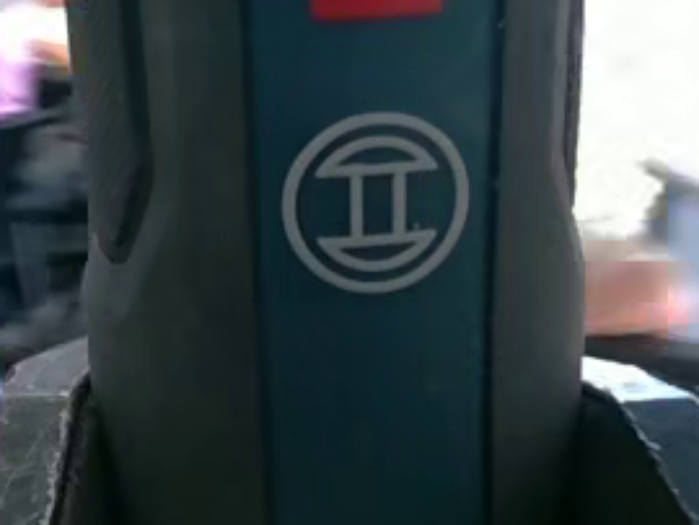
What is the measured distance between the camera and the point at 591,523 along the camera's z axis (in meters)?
0.080

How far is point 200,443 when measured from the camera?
70 mm

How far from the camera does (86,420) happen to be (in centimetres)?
7.4

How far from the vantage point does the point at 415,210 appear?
0.064 m

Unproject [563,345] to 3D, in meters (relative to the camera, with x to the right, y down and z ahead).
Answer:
(0.015, 0.006, 0.073)

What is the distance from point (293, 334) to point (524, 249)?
0.053ft

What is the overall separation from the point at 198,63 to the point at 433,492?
0.109 feet

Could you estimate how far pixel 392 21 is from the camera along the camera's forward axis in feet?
0.200

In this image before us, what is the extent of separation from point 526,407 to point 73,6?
0.041 meters

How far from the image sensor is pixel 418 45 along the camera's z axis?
0.202 feet

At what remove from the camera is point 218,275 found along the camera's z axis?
0.065 m

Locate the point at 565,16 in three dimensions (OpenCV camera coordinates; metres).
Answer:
(0.014, -0.016, 0.066)

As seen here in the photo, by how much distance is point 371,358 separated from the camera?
0.066 m

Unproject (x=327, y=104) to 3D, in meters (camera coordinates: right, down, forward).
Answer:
(-0.001, -0.010, 0.061)

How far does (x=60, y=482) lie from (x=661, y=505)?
4.0 cm

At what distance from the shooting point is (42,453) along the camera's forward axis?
6.9cm
